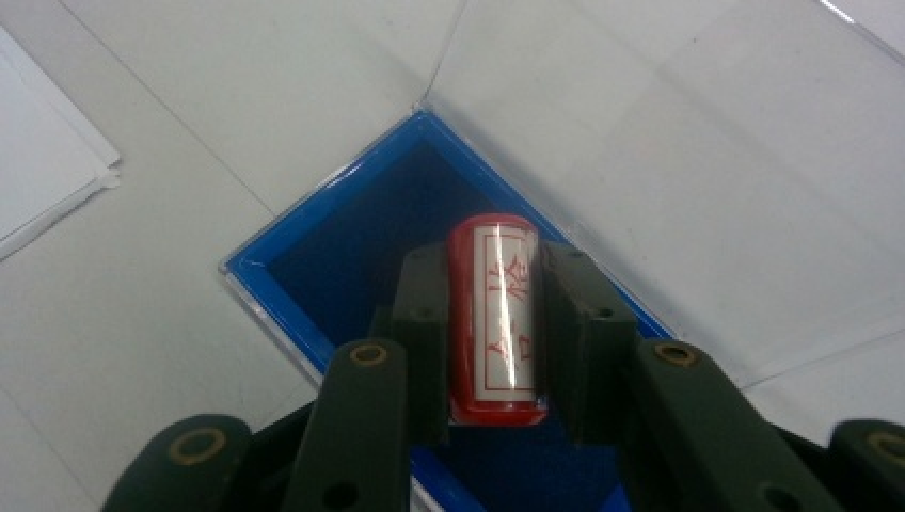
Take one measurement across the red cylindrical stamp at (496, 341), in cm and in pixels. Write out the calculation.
Physical size ~ 4.0 cm
Edges: (495, 214), (498, 423)
Size in pixels = sqrt((498 - 495)**2 + (423 - 214)**2) = 209 px
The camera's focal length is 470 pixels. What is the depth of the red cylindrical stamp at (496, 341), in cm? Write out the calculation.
Distance = focal length * physical size / size in pixels = 470 * 4.0 / 209 = 9.0 cm
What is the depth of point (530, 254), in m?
0.093
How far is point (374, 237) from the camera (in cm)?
14.4
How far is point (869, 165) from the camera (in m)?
0.188
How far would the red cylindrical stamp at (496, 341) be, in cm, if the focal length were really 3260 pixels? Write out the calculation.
Distance = focal length * physical size / size in pixels = 3260 * 4.0 / 209 = 62.4 cm
